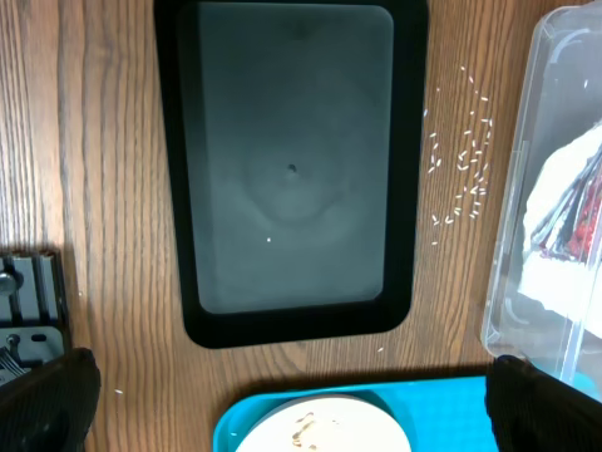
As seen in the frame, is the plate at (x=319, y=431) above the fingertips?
No.
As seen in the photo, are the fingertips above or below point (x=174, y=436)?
Above.
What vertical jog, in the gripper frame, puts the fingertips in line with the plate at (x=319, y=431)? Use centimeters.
28.0 cm down.
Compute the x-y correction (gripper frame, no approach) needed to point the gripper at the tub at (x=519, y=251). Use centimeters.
20.7 cm right / 11.4 cm down.
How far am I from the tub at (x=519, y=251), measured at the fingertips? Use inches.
13.7 in.
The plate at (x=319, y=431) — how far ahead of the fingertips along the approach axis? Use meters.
0.196 m.
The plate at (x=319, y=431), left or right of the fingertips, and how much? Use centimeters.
2.3 cm right.
